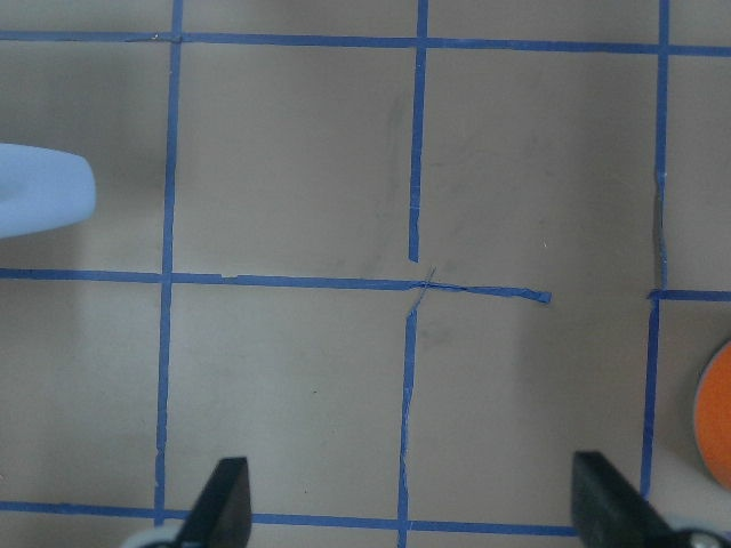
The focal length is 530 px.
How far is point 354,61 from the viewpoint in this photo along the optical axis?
20.40 inches

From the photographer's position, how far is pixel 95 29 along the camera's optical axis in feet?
1.715

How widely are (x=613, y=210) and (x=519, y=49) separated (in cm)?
18.2

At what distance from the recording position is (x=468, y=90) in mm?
516

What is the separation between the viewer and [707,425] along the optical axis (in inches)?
19.65

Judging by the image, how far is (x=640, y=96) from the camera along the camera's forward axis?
513 mm

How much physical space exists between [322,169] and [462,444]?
1.001 feet

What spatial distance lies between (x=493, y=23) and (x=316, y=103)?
188 millimetres

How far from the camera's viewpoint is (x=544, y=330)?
20.51 inches

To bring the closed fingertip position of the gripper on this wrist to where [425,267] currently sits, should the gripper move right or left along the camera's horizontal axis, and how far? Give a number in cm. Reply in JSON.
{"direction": "right", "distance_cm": 4.5}

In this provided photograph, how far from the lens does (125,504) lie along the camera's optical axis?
535 millimetres

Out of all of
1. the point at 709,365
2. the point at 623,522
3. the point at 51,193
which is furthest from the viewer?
the point at 709,365

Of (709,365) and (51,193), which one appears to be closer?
(51,193)

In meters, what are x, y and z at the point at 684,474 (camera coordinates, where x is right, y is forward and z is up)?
(0.314, 0.522, -0.196)

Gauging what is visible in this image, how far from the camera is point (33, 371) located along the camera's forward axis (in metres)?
0.533

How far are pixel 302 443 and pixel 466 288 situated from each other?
0.738 feet

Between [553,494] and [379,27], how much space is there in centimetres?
49.1

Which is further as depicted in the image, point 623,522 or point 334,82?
point 334,82

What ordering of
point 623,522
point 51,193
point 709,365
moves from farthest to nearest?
point 709,365
point 51,193
point 623,522

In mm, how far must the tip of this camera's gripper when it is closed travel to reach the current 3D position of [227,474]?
55

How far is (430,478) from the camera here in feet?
1.730

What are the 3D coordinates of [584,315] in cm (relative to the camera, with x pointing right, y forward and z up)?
(21.3, 52.0, -3.9)

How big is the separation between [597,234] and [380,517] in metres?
0.353

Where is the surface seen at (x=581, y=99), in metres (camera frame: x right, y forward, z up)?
(0.209, 0.514, 0.171)

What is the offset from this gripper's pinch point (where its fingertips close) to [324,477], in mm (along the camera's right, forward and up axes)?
(-54, 369, -144)

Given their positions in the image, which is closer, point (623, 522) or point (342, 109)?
point (623, 522)

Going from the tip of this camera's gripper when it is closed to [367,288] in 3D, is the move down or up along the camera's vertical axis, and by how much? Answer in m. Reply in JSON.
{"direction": "up", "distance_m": 0.046}
